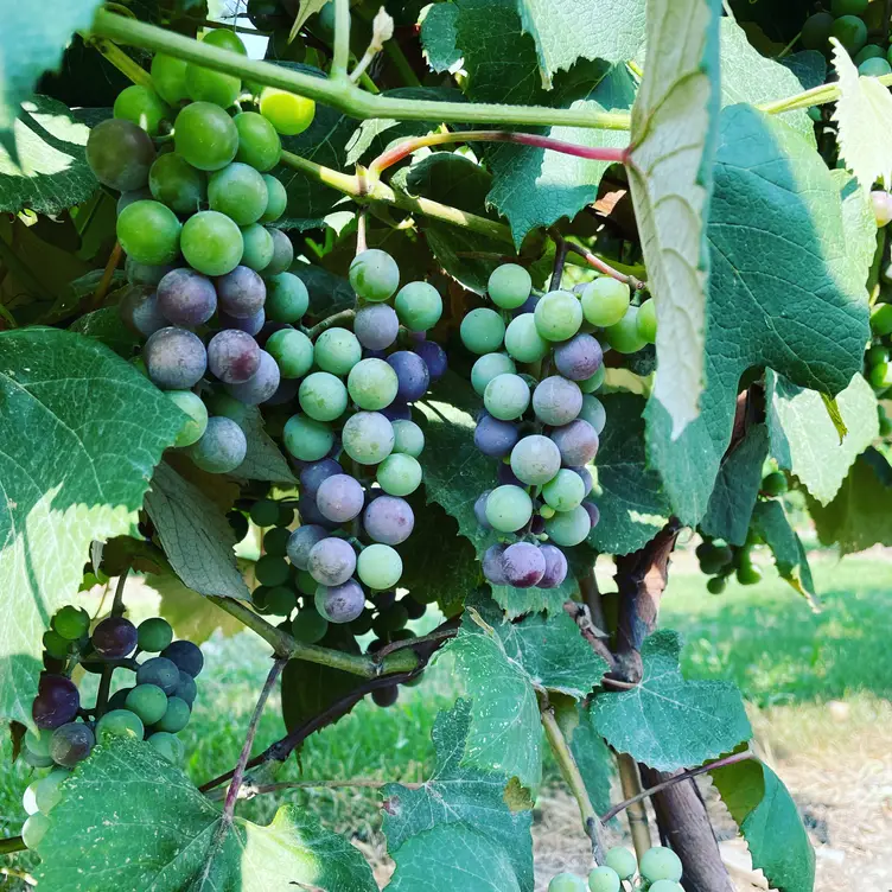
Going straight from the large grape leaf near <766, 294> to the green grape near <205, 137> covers 18.4 centimeters.
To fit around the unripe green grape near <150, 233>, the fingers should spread 1.7 centimeters.
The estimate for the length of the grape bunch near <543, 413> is 9.3 centimeters.
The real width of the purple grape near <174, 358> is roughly 1.8 centimeters.
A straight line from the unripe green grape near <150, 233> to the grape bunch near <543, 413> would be 13.0 centimeters long.
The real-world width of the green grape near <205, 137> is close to 1.7 centimeters.
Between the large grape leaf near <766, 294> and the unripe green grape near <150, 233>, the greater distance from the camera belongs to the large grape leaf.
